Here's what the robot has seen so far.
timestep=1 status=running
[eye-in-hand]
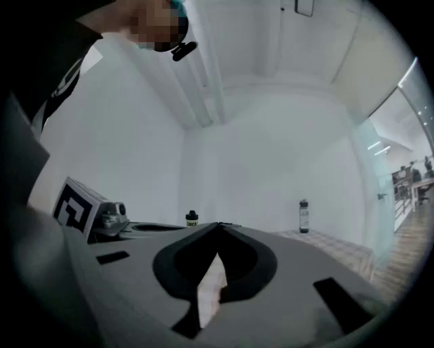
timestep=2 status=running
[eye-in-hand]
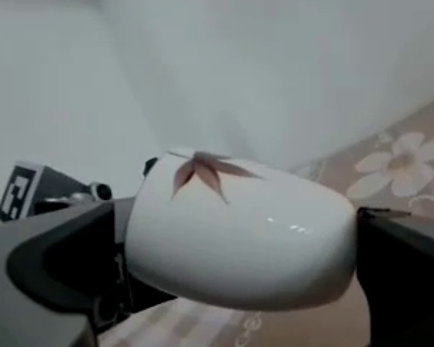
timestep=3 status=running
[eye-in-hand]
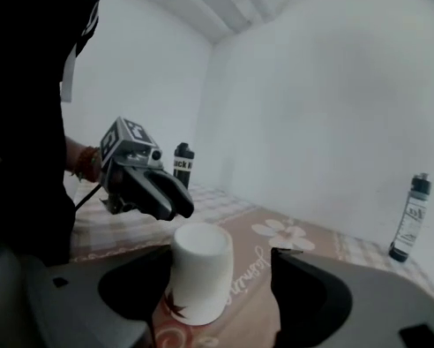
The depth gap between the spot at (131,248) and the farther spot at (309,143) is 246 millimetres.
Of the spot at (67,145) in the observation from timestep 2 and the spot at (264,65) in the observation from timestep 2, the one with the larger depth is the spot at (67,145) in the observation from timestep 2.
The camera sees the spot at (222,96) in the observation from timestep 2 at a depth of 577 millimetres.
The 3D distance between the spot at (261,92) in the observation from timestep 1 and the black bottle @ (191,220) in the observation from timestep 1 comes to 1067 millimetres.
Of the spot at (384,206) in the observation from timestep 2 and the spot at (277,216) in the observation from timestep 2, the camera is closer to the spot at (277,216) in the observation from timestep 2.
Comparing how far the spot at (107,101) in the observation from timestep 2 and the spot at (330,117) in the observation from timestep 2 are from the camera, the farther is the spot at (107,101) in the observation from timestep 2.
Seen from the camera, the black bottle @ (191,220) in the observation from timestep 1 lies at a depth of 548 millimetres.
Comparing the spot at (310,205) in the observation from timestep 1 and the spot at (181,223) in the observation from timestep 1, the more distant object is the spot at (181,223) in the observation from timestep 1.
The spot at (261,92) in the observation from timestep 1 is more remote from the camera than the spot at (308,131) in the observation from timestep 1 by 112 millimetres.
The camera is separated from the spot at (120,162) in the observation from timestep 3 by 163 millimetres.
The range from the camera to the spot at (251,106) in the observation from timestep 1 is 700 millimetres.
